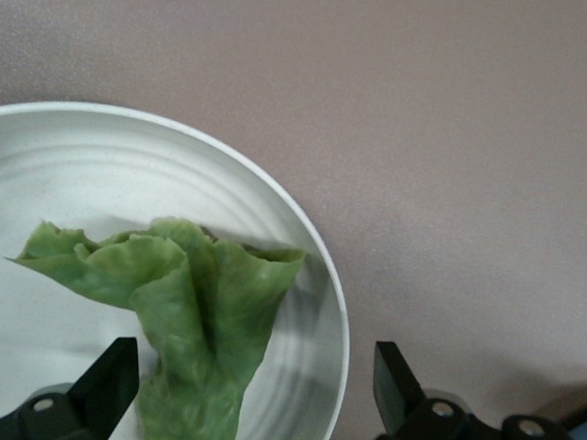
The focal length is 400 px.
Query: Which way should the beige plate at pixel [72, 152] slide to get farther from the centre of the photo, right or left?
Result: left
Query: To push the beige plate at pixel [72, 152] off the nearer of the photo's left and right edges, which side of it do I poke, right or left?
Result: right
